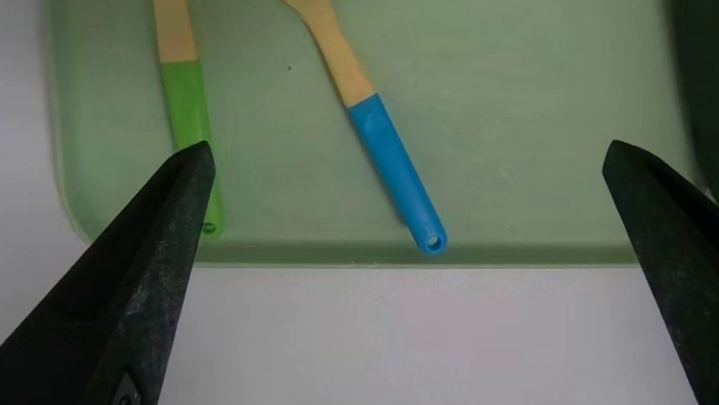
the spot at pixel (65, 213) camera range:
23 cm.
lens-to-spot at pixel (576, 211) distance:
27 cm.
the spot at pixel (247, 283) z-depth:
26 cm.
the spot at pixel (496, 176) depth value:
25 cm.
